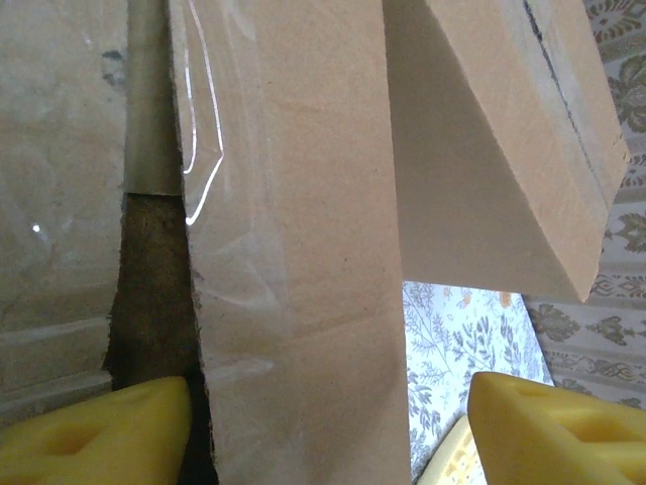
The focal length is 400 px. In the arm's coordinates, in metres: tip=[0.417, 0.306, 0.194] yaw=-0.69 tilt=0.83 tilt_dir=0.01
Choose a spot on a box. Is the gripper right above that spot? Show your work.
Box: pixel (281, 80)
Going straight down, the gripper lands at: (318, 388)
Gap right in the image ≈ -0.012 m
Gap up in the image ≈ 0.073 m
Image right, in the arm's axes = (cos(yaw), sin(yaw)) = (cos(-0.69), sin(-0.69)) = (0.771, -0.637)
Image up, in the arm's axes = (-sin(yaw), cos(yaw)) = (0.637, 0.771)
Move = gap right × image right + gap up × image up = -0.012 × (0.771, -0.637) + 0.073 × (0.637, 0.771) = (0.037, 0.064) m
Goal = tip + move = (0.417, 0.306) + (0.037, 0.064) = (0.454, 0.370) m
Length of the move = √(0.037² + 0.064²) = 0.074 m
Lined up (within 0.02 m)? 0.074 ≥ 0.02, so no
